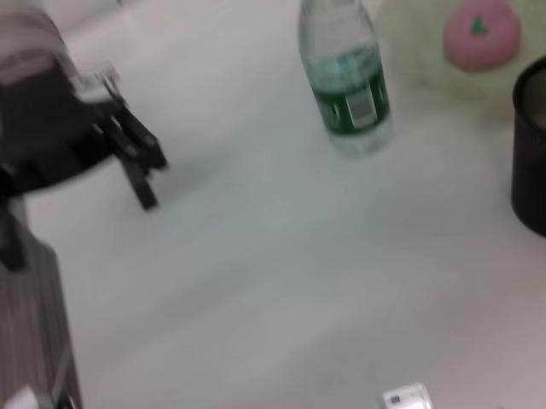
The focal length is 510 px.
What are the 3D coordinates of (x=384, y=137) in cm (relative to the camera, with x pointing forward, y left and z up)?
(45.2, -9.2, 6.0)

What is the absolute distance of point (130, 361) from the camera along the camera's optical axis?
1.293ft

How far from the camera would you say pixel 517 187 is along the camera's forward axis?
34.2 centimetres

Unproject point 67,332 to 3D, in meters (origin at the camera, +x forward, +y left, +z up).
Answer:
(0.431, 0.174, -0.105)

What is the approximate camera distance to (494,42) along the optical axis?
452mm

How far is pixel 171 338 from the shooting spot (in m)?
0.395

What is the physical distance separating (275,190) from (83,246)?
191mm

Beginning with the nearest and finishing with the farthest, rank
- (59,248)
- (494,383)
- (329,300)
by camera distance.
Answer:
(494,383), (329,300), (59,248)

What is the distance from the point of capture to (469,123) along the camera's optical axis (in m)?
0.442

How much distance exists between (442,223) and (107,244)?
298 mm

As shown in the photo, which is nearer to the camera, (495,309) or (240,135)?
(495,309)

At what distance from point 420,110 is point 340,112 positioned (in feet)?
0.302

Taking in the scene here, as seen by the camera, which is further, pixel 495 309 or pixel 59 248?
pixel 59 248

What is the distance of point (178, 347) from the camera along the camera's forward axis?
0.389 metres

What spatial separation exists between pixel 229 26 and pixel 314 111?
0.760 feet

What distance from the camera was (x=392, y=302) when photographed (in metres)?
0.359

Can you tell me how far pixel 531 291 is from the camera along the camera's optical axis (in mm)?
336

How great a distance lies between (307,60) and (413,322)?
0.680 ft

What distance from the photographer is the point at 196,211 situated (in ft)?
1.554

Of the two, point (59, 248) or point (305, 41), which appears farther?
point (59, 248)

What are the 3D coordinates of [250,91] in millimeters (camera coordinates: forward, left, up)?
(571, 31, 127)

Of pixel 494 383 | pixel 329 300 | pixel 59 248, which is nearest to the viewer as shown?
pixel 494 383

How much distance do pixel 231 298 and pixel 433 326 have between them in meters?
0.151
